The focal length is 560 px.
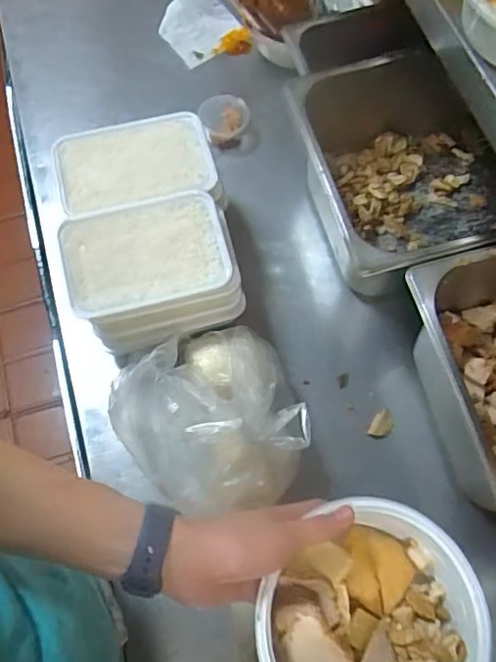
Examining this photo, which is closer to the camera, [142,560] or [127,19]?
[142,560]

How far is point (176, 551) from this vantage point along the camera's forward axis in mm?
381

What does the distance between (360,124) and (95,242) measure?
0.421 meters

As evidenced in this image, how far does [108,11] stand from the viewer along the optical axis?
947 mm

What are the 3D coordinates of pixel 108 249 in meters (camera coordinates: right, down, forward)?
(-0.145, -0.084, 0.576)

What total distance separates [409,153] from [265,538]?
22.76 inches

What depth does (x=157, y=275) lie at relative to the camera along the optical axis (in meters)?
0.565

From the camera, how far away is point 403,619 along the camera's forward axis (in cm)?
44.4

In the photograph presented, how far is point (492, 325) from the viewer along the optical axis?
2.113 feet

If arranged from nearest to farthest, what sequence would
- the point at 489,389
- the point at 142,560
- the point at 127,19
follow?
the point at 142,560 < the point at 489,389 < the point at 127,19

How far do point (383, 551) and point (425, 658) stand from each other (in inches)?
3.02

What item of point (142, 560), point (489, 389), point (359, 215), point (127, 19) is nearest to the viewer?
point (142, 560)

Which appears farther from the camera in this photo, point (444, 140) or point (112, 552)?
point (444, 140)

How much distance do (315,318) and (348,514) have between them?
31.4 centimetres

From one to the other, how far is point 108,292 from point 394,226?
0.392 m

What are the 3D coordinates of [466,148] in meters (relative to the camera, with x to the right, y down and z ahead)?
(0.307, -0.257, 0.788)

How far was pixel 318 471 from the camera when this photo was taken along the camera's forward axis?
0.670 m

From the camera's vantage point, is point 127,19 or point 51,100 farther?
point 127,19

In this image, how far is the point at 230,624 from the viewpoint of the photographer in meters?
0.568

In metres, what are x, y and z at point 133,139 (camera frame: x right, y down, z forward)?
(-0.131, -0.218, 0.635)

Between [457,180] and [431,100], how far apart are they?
0.111m

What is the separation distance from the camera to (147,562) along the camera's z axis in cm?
37.5

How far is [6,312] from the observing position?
62.49 inches
